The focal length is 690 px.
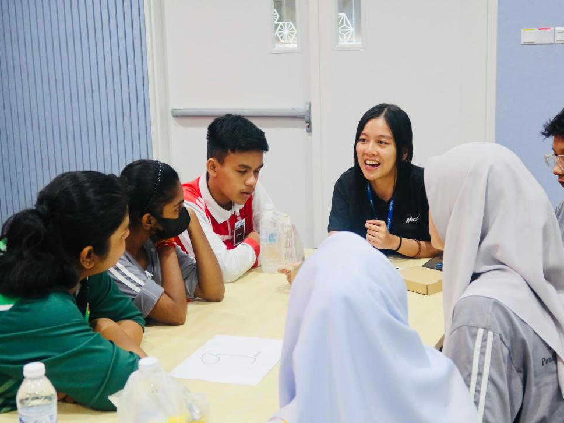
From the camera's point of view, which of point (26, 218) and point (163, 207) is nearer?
point (26, 218)

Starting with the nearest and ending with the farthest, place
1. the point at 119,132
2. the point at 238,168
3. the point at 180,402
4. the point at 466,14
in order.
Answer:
the point at 180,402
the point at 238,168
the point at 466,14
the point at 119,132

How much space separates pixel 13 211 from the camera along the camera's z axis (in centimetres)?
511

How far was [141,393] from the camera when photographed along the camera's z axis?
1.28m

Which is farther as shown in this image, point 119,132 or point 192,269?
point 119,132

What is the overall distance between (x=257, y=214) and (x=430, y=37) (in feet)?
5.62

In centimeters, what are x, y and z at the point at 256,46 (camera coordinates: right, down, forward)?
(-15, -100, 417)

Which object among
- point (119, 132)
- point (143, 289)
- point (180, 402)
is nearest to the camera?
point (180, 402)

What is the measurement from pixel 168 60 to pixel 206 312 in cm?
266

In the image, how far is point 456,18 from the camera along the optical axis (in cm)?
375

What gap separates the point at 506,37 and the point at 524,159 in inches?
26.3

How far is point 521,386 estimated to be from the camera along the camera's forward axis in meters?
1.35

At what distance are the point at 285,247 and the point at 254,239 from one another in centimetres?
20

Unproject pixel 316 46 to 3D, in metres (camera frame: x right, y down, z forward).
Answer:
(0.20, -0.96, 4.01)

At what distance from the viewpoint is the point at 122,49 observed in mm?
4436

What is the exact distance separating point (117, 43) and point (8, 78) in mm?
961

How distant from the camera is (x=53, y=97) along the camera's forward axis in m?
4.72

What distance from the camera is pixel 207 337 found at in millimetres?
1911

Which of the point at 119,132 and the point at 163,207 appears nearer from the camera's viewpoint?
the point at 163,207

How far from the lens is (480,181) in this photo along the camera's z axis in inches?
57.5

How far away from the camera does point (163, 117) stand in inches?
174

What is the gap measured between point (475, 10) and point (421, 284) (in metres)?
2.09

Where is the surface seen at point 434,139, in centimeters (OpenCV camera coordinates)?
(87, -41, 389)
